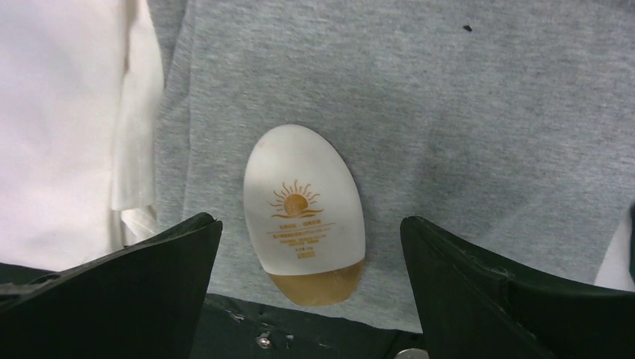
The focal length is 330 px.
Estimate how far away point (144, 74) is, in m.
0.171
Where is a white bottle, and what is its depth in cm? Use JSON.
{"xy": [300, 196], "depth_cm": 16.0}
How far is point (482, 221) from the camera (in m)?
0.170
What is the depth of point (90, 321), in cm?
6.4
